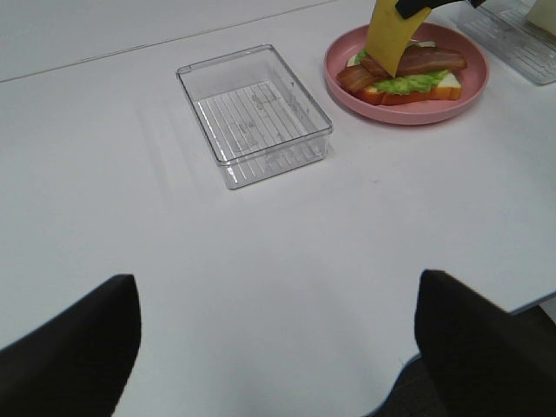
I want to know how far the spot at (235,187) is from the spot at (274,277). (in cm) Close to 12.0 centimetres.
Of the spot at (235,187) and the spot at (274,277), which one is farther from the camera? The spot at (235,187) is the farther one.
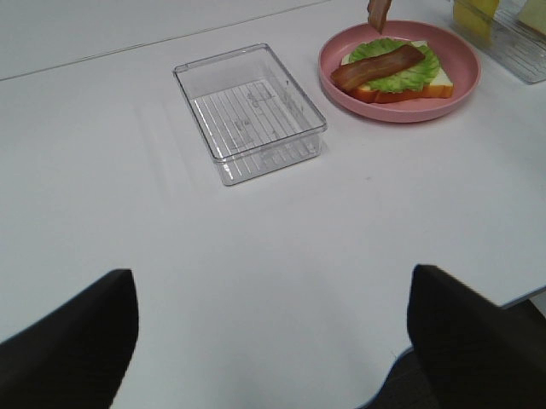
I want to know how far the spot at (212,377) is from the spot at (429,260). (in cm) Close to 22.2 centimetres.
Of the spot at (406,106) and the spot at (429,260), which one is farther from the camera? The spot at (406,106) is the farther one.
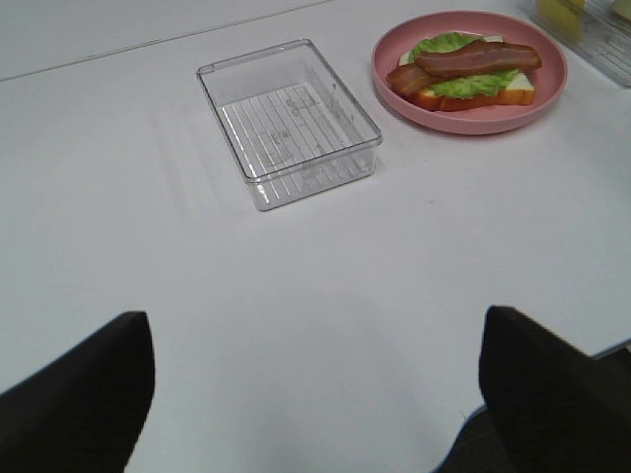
I want to know how far the spot at (442,337) is from the spot at (326,335). (in cm) Close to 8.7 centimetres.
Of the spot at (413,35) and the spot at (139,299), which one is farther from the camera? The spot at (413,35) is the farther one.
